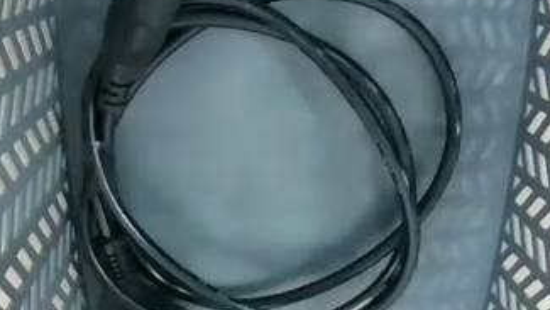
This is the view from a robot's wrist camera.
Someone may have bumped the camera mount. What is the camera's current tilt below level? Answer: Around 70 deg
